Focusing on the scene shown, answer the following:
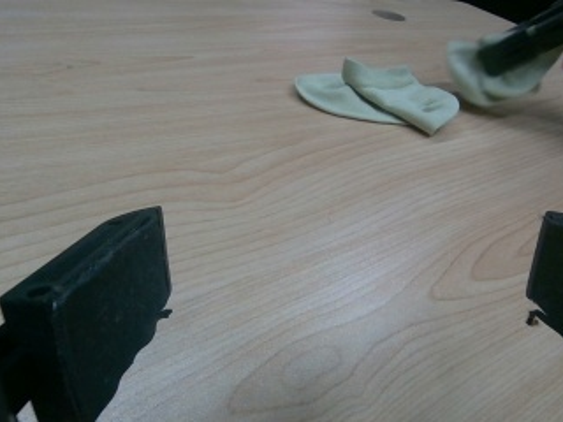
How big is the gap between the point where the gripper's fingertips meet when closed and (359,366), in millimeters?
59

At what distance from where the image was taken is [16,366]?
58 millimetres

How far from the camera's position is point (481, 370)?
0.143 metres

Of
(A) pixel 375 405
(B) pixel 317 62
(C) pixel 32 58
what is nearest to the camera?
(A) pixel 375 405

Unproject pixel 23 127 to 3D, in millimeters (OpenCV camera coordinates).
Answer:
(-147, -48, 231)

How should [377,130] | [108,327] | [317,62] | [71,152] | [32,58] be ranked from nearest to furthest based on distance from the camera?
[108,327] → [71,152] → [377,130] → [32,58] → [317,62]

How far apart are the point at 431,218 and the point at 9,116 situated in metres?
0.253

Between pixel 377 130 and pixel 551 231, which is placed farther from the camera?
pixel 377 130

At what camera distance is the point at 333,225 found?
19.6 centimetres

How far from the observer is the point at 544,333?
0.518ft

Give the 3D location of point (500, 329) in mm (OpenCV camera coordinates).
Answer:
(95, 52, 158)

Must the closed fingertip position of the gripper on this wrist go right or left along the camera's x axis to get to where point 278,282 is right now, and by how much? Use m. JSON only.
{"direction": "left", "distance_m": 0.020}

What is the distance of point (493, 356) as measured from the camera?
0.148 m

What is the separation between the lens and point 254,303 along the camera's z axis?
15.7 cm

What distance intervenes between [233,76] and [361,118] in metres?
0.112

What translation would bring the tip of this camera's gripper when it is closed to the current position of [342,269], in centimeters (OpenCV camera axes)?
(0.9, 2.0, 6.2)

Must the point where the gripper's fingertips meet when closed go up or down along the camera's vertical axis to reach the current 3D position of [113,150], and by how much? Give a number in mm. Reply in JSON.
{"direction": "up", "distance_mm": 42}

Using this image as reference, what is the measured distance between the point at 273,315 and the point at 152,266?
8.0 centimetres

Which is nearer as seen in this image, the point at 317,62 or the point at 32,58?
the point at 32,58

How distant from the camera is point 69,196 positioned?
19.3 centimetres

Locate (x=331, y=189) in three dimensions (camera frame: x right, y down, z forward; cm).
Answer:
(2.9, -1.3, 21.9)

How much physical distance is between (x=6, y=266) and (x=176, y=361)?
8.2 centimetres

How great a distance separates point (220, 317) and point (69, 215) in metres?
0.090

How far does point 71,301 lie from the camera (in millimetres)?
61

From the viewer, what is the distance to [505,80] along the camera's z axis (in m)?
0.305

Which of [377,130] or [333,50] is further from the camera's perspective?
[333,50]

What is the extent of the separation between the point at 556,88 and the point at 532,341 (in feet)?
1.214
